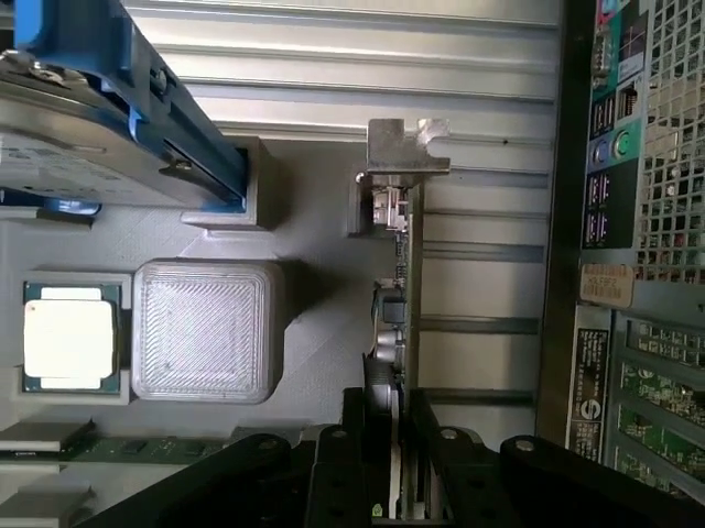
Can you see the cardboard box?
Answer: no
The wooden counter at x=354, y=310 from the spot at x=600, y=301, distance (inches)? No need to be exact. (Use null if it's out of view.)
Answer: null
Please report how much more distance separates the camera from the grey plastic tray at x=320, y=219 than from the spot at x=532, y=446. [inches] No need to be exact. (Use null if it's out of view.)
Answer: 5
